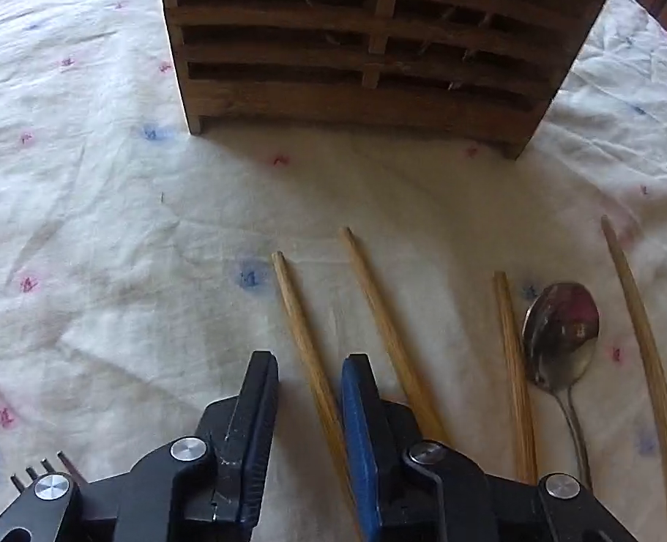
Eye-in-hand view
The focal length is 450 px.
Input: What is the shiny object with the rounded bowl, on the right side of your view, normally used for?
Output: It is normally used for scooping up, stirring or eating food.
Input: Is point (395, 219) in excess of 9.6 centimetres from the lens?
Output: Yes.
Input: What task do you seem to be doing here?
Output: Picking up utensils, perhaps to put them away
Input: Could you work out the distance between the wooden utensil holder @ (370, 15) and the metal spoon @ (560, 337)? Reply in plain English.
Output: The estimated distance from the metal spoon @ (560, 337) to the wooden utensil holder @ (370, 15) is 11.6 centimetres.
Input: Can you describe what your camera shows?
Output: Black gripper jaws reach over a pale cloth with small pink and blue marks, where wooden sticks, a spoon and a partly visible fork lie in front of a slatted wooden holder.
